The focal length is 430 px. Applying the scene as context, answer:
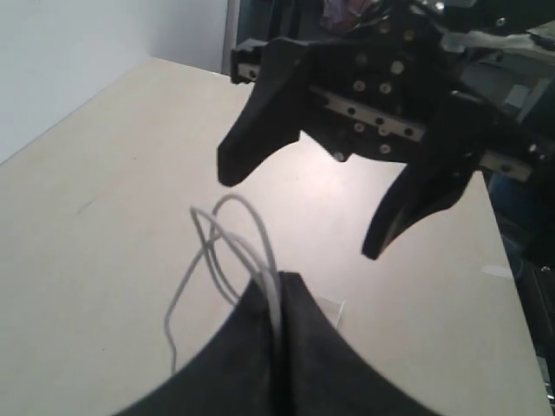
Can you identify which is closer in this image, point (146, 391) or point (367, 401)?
point (367, 401)

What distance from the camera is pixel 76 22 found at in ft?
2.153

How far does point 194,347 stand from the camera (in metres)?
0.420

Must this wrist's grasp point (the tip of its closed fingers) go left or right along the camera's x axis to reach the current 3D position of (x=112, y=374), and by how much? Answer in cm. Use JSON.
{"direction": "left", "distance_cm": 14.9}

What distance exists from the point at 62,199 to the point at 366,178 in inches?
17.52

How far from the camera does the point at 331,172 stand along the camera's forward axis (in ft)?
2.282

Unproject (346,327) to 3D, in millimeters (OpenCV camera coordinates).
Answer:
(77, 151, 466)

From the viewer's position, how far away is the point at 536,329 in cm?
51.6

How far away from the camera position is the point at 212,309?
1.497 feet

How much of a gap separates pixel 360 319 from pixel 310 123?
31.4 cm

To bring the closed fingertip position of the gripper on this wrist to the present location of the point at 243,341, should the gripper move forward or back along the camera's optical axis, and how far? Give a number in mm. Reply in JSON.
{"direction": "back", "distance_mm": 39}

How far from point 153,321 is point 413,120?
1.121 feet

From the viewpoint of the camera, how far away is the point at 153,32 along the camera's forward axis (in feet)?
3.000

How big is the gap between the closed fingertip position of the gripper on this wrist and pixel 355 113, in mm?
126

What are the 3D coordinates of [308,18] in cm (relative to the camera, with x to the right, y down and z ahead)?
(26.2, -138.3, 348.6)

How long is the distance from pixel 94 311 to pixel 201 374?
413 millimetres

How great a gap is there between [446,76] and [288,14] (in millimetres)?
2558

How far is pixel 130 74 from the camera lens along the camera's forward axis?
841mm

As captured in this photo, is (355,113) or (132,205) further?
(132,205)

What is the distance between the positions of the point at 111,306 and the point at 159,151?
0.937 feet

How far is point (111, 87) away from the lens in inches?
31.18

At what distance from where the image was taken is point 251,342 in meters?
0.080

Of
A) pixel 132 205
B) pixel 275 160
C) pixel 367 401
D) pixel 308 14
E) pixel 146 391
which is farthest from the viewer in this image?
pixel 308 14

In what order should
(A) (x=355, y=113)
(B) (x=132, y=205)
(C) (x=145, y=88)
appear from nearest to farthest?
(A) (x=355, y=113), (B) (x=132, y=205), (C) (x=145, y=88)

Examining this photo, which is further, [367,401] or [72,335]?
[72,335]

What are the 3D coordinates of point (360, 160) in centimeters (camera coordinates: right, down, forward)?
(14.5, -4.8, 73.6)

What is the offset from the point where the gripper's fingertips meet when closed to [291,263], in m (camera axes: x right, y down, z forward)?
(0.018, 0.060, 0.406)
